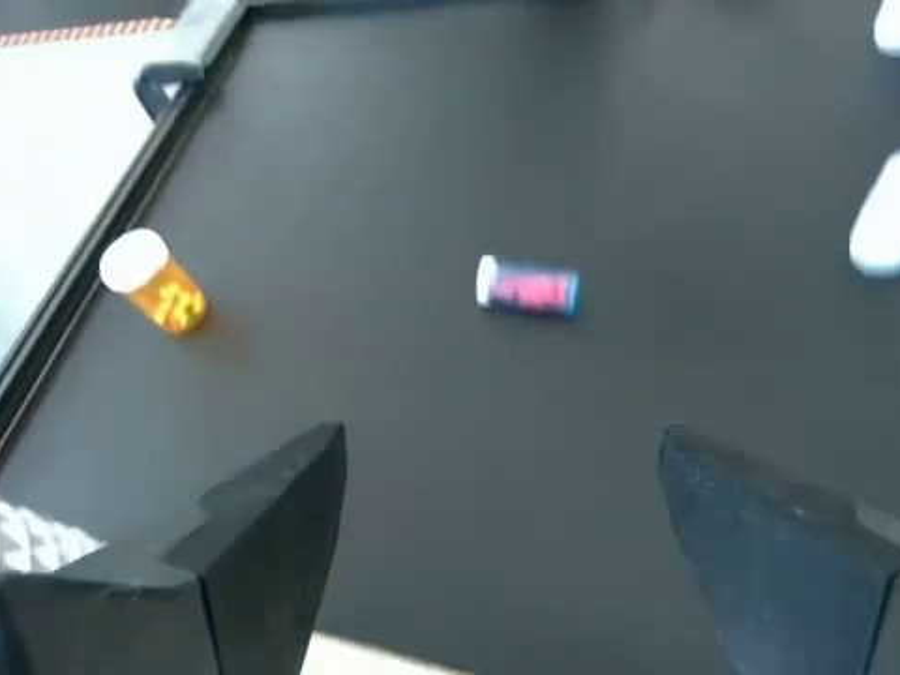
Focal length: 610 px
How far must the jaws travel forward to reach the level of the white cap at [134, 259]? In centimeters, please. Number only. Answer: 30.7
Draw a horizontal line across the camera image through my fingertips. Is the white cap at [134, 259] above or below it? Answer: above
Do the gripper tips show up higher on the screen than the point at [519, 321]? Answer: no
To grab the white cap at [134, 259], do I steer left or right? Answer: left
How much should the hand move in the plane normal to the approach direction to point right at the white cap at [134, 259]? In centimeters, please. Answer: 22.5 left, 3.1 down
